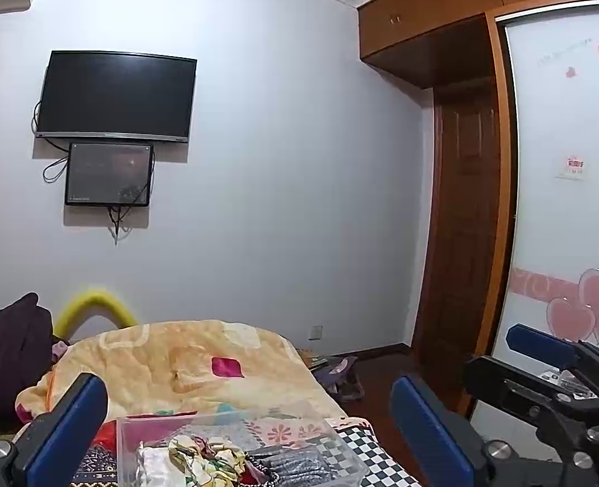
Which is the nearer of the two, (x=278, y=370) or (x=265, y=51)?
(x=278, y=370)

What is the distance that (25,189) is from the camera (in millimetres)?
1183

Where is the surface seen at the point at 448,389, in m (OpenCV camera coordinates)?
(1.025, 0.928, 1.996)

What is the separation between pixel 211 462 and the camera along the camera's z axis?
0.277m

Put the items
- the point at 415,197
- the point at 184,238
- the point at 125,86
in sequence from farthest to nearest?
the point at 415,197 → the point at 184,238 → the point at 125,86

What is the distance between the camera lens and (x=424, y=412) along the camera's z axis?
86mm

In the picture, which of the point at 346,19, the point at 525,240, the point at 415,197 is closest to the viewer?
the point at 525,240

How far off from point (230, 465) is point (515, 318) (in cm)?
136.1

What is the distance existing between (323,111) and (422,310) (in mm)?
1547

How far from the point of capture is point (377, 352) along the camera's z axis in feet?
7.863

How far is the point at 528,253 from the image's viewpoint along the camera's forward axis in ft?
3.909

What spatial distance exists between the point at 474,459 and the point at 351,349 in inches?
91.97

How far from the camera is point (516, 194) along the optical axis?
4.082ft

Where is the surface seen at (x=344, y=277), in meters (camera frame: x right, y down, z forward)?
(0.287, 0.209, 2.152)

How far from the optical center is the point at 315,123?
6.295 ft

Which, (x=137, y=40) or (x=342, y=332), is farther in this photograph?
(x=342, y=332)

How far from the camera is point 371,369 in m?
2.191

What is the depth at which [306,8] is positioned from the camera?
5.965 ft

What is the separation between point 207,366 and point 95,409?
817mm

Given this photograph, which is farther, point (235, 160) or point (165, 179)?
point (235, 160)

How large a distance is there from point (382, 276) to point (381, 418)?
39.42 inches

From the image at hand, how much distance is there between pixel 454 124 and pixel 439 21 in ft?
2.859

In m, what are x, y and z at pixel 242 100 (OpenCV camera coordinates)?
(-0.274, -0.754, 1.685)
